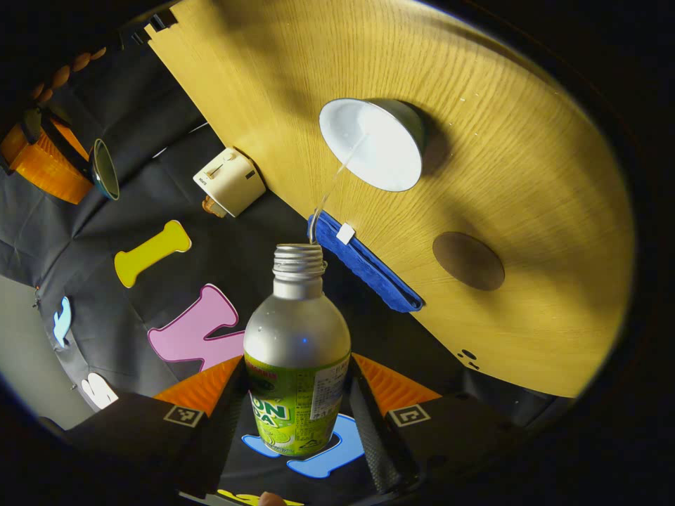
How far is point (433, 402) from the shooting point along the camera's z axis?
7.2cm

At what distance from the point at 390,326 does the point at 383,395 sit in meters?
0.447

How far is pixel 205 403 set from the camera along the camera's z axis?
66 mm

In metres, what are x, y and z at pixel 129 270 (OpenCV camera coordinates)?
(-0.561, 0.052, 0.418)

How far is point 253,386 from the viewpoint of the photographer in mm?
98

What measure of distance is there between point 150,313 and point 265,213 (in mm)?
451

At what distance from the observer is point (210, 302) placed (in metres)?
0.463

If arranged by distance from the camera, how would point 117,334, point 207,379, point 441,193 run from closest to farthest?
point 207,379 < point 441,193 < point 117,334

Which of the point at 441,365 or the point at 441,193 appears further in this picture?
the point at 441,365

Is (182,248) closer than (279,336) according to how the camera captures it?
No

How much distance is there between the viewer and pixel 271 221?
21.90 inches

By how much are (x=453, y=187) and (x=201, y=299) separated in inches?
21.74

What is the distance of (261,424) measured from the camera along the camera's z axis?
0.100 m

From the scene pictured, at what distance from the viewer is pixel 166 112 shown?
0.323 meters

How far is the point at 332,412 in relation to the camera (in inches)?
4.13

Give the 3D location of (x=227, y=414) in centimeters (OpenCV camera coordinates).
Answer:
(-4.6, 8.6, 6.9)

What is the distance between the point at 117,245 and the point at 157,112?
0.431 metres
